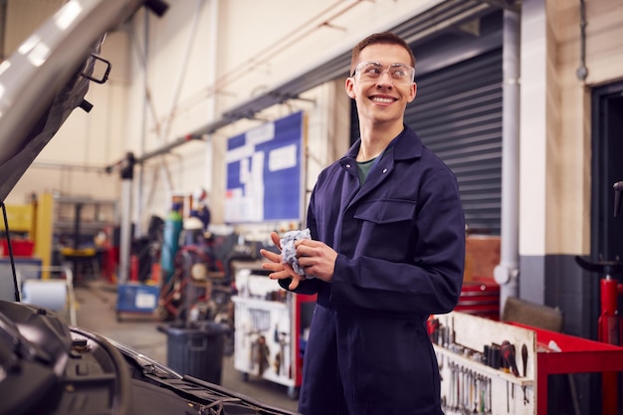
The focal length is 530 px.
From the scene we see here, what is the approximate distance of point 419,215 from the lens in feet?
4.27

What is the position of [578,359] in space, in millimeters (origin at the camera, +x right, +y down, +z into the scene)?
(1160, 661, 2309)

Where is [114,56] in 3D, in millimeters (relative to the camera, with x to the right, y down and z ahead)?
(-5629, -4332, 15227)

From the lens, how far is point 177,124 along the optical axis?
1114cm

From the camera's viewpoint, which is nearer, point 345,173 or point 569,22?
point 345,173

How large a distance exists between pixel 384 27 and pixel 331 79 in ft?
4.55

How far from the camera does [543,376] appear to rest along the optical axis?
7.34 feet

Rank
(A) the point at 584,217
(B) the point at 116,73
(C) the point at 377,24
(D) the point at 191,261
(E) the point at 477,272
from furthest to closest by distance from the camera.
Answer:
(B) the point at 116,73 > (D) the point at 191,261 > (C) the point at 377,24 > (E) the point at 477,272 > (A) the point at 584,217

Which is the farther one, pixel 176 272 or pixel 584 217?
pixel 176 272

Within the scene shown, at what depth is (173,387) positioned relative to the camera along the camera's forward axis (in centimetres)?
124

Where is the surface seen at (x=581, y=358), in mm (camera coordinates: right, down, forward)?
(1176, 658, 2314)

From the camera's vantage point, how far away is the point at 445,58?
4750 millimetres

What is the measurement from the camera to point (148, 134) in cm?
1333

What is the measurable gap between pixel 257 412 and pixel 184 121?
10.0m

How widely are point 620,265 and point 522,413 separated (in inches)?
41.3

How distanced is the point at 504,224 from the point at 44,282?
466 centimetres

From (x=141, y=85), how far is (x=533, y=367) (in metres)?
13.5

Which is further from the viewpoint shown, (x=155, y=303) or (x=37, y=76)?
(x=155, y=303)

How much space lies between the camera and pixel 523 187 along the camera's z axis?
140 inches

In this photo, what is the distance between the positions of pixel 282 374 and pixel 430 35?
292cm

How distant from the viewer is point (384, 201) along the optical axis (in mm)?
1340

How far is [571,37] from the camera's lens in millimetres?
3436

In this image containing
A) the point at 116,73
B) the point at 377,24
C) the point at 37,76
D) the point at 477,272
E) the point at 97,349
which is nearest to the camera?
the point at 37,76
